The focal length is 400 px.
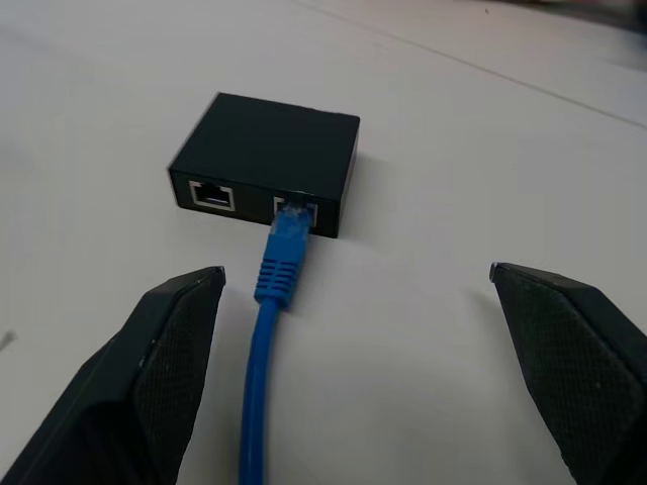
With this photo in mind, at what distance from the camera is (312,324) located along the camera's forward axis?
4.52 inches

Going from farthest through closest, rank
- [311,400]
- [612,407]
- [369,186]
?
[369,186] > [311,400] > [612,407]

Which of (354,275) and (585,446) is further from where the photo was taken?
(354,275)

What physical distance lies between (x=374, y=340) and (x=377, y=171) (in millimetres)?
75

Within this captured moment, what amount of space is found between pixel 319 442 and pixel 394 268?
2.34 inches

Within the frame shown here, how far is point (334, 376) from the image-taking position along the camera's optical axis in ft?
0.343

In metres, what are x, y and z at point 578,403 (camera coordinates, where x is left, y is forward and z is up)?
(-0.045, 0.068, -0.028)

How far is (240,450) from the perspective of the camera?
0.089 metres

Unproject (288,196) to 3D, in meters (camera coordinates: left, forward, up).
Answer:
(0.009, 0.124, 0.014)

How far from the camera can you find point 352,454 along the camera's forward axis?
92 millimetres

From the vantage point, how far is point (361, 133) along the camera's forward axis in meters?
0.176

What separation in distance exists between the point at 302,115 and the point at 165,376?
4.28 inches

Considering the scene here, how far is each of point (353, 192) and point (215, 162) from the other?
0.174 feet

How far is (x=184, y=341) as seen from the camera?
74 mm

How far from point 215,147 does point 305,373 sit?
7.8 cm

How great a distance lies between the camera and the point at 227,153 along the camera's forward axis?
0.430 ft

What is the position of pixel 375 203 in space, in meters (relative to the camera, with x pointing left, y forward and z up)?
(-0.021, 0.151, 0.014)

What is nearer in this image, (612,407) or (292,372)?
(612,407)

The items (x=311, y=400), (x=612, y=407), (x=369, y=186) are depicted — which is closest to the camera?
(x=612, y=407)

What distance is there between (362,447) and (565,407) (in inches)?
1.75

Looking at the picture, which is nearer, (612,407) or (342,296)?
(612,407)

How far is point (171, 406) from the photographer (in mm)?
68

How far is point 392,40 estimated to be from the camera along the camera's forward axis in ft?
0.830
